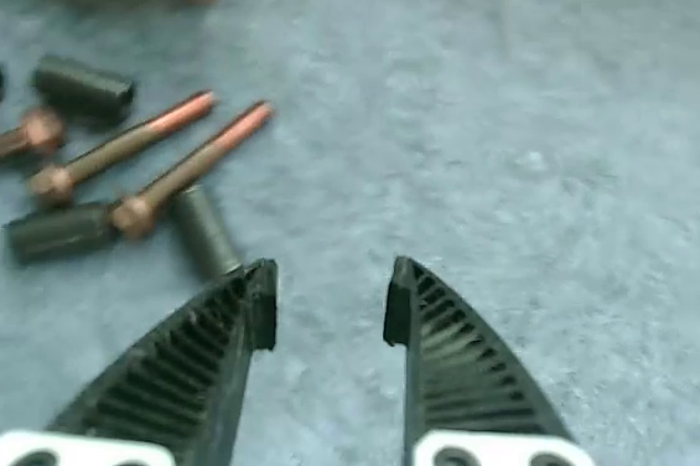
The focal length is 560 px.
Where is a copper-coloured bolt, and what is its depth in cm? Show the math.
Position in the image: (134, 215)
Opposite edges: (120, 231), (249, 108)
Apparent size = sqrt((249 - 120)**2 + (231 - 108)**2) = 178 px
Actual size ~ 6.8 cm
Distance from the camera = focal length * actual size / apparent size = 560 * 6.8 / 178 = 21.4 cm
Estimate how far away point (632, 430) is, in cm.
21.9
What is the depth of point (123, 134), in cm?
21.2
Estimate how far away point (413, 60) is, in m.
0.244
